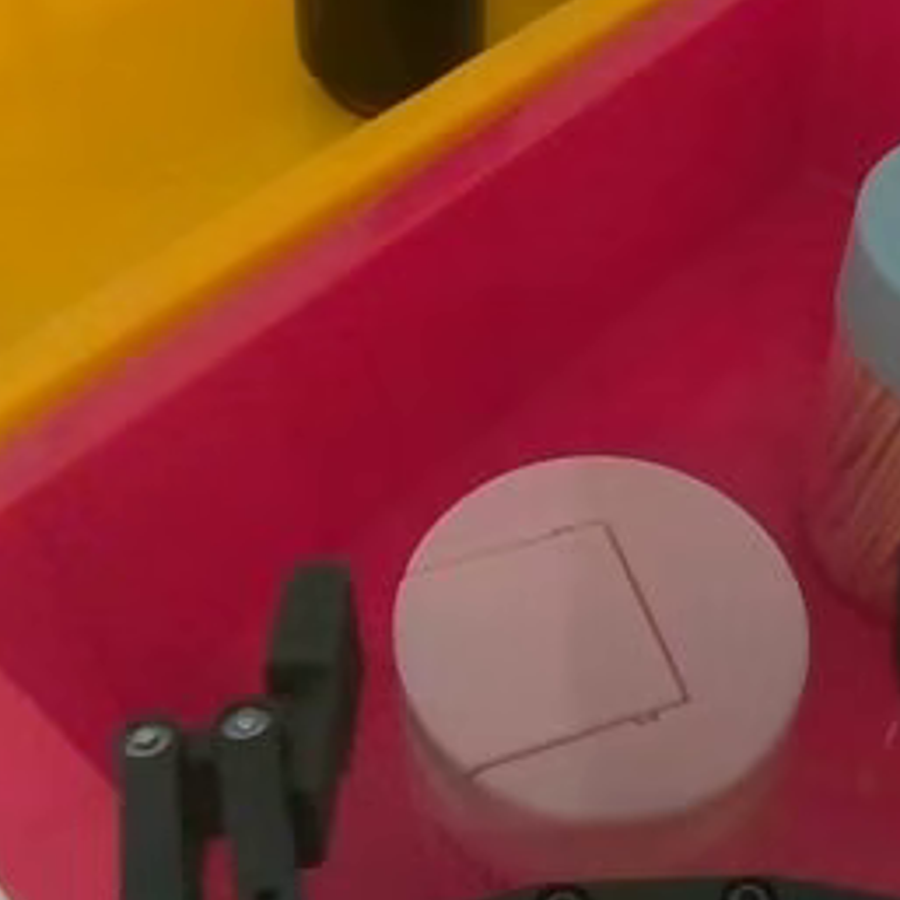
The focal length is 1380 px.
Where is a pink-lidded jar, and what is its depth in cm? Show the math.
Pixel: (600, 635)
Endpoints: (402, 675), (804, 657)
Apparent span = √((804 - 402)² + (675 - 657)²) = 402 px
Real span ≈ 4.6 cm
Depth = focal length · real span / apparent span = 1380 · 4.6 / 402 = 15.8 cm
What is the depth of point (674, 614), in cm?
16.2
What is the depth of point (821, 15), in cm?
30.2
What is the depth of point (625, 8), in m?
0.27
